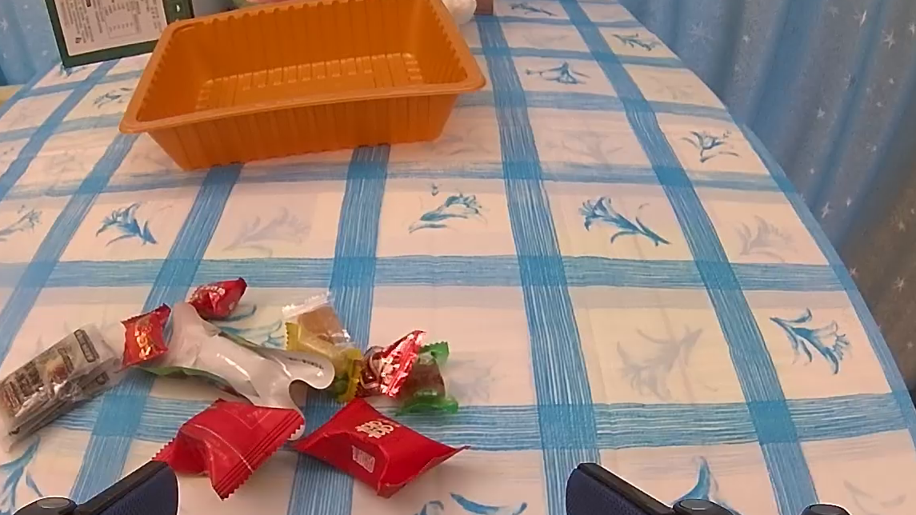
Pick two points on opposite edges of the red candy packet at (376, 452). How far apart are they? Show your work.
Real span ~ 3.1 cm
Opposite edges: (363, 482), (392, 419)
Span in pixels = sqrt((392 - 363)**2 + (482 - 419)**2) = 69 px
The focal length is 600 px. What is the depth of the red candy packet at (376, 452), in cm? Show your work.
Distance from the camera = focal length * real span / span in pixels = 600 * 3.1 / 69 = 27.0 cm
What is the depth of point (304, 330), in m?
0.311
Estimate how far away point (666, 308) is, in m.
0.326
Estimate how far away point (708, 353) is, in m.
0.301
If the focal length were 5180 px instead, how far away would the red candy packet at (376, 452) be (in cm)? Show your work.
Distance from the camera = focal length * real span / span in pixels = 5180 * 3.1 / 69 = 232.7 cm
